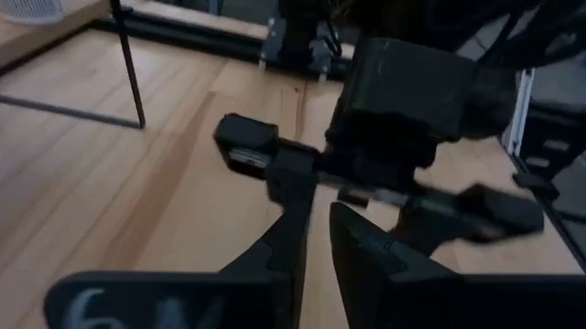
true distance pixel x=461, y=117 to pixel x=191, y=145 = 0.30 m
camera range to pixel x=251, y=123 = 0.17 m
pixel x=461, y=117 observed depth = 0.13 m
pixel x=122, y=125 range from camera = 0.36 m
